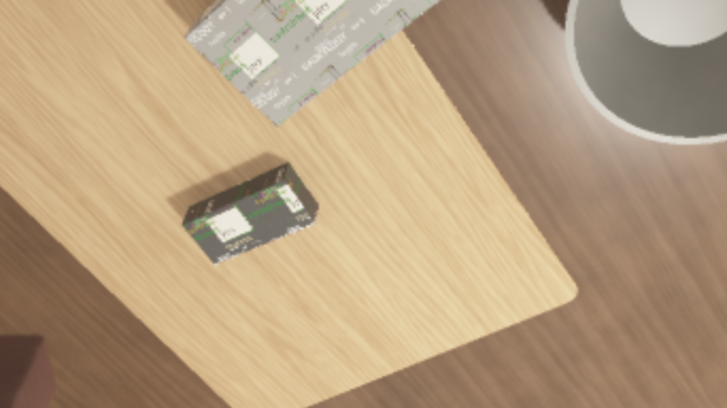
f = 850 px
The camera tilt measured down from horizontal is 54°.
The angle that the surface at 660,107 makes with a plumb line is 32°.
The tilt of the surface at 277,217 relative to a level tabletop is 0°.
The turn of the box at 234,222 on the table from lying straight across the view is 29°.
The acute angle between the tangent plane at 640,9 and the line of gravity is 90°.
